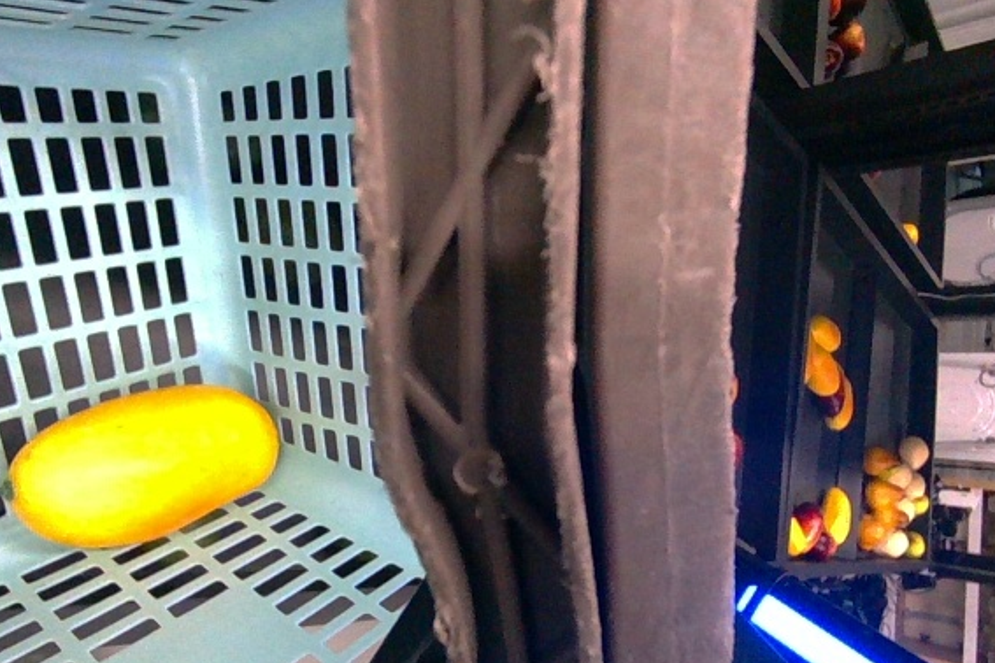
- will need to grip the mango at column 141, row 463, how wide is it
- 6.2 cm
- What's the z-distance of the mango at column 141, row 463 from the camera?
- 28.3 cm
